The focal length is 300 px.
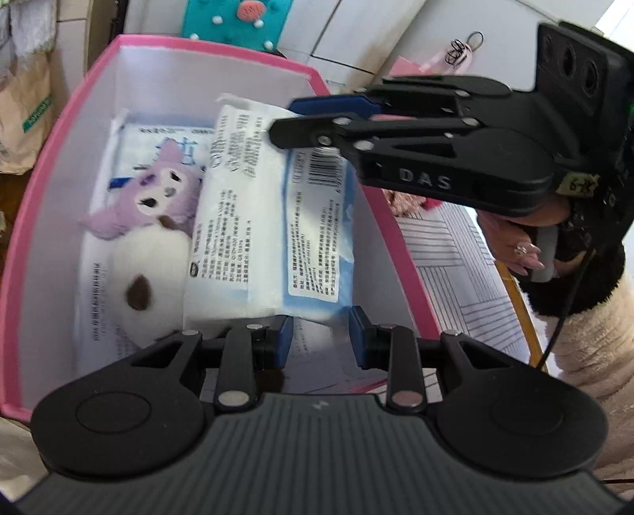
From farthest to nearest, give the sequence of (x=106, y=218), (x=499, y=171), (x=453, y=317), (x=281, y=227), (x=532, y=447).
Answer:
(x=453, y=317) → (x=106, y=218) → (x=281, y=227) → (x=499, y=171) → (x=532, y=447)

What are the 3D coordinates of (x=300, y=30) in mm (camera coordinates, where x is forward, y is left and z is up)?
(871, 67, 775)

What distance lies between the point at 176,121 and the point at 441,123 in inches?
10.47

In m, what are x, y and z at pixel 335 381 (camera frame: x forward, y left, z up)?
(0.212, -0.012, -0.106)

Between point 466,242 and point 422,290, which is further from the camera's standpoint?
point 466,242

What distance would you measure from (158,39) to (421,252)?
376mm

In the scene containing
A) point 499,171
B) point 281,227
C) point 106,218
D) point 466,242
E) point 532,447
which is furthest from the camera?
point 466,242

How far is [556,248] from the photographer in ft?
0.485

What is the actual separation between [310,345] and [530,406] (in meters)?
0.187

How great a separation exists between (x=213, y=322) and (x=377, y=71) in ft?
4.415

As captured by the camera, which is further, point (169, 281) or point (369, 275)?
point (369, 275)

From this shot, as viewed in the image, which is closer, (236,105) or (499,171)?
(499,171)

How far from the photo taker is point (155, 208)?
0.184 metres

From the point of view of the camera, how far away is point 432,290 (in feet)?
1.088

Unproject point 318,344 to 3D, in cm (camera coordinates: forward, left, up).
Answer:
(22.5, 0.1, -7.9)

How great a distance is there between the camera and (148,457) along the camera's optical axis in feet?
0.117

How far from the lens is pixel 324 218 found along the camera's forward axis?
0.159 meters

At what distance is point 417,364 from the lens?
7.6 cm

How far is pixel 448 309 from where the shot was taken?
0.327m

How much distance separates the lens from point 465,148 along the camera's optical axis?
0.325 ft

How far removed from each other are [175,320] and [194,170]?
15.8 cm

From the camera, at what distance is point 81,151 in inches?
5.76

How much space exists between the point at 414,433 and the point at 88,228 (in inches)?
9.50
